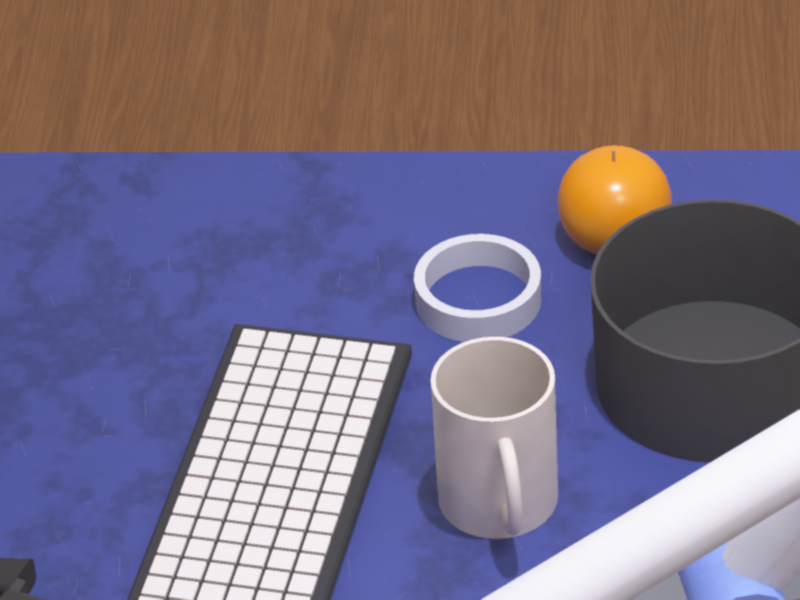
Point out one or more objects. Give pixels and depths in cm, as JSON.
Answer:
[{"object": "mug", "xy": [495, 437], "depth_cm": 227.2}]

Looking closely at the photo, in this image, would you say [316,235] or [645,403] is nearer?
[645,403]

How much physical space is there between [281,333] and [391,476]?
0.154m

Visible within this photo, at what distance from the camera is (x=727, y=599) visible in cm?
200.8

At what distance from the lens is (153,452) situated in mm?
2414

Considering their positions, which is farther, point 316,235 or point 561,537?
point 316,235

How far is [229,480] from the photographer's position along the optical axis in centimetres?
236.8

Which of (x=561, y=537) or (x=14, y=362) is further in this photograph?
(x=14, y=362)

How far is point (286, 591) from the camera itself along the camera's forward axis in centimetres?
228.9

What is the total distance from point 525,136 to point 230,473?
1556 mm

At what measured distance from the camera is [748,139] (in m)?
3.851

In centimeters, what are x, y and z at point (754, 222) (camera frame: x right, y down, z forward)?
(24.9, -5.4, 244.0)

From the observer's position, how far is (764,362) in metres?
2.319

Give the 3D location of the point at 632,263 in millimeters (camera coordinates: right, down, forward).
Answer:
(164, -26, 2447)

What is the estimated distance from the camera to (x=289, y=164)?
264.2 centimetres

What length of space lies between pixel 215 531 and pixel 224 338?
21.2cm

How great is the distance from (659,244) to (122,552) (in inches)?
17.30

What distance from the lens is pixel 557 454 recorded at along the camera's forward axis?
239.2 cm
